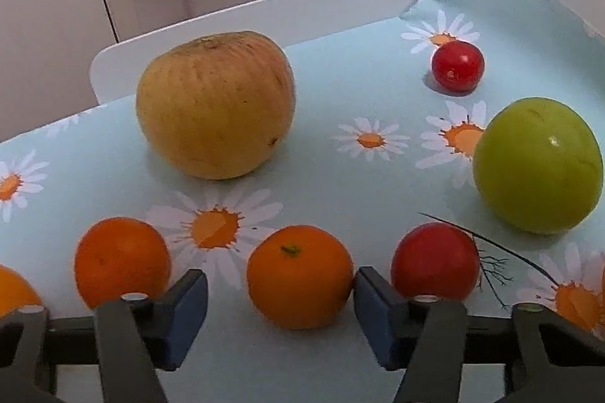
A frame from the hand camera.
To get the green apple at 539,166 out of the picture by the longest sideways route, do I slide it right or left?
left

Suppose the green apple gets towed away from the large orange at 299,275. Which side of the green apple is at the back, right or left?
left

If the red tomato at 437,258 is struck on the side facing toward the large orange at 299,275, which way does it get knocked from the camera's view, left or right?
right

